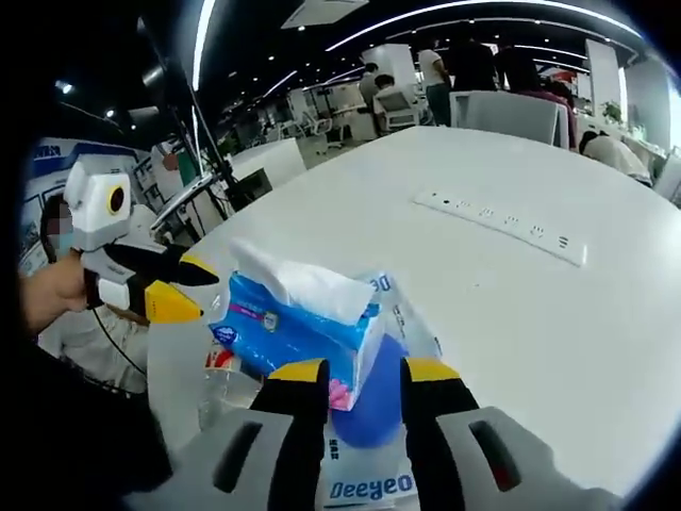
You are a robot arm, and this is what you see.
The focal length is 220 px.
Check: pixel (241, 368) nearer than 30 cm to camera? Reply YES or NO.
Answer:
YES
Give the depth of pixel (471, 176) relative to the camera. Give it in cm.
Answer:
40
what is distance between pixel (241, 368) and pixel (214, 240)
Give it in cm.
Answer:
47
For this image, is pixel (214, 240) less than 29 cm away from the camera? Reply YES or NO.
Answer:
NO
how far past pixel (281, 236) is pixel (341, 69), depth-wise
Give it in cm.
Answer:
364
Estimate how far from the lens pixel (378, 215) is. Give it in cm.
Answer:
37
How far off is pixel (376, 211) from whoever took this picture in cm?
Answer:
38
Q: distance between pixel (471, 176) and pixel (376, 211) in cm?
Answer:
23
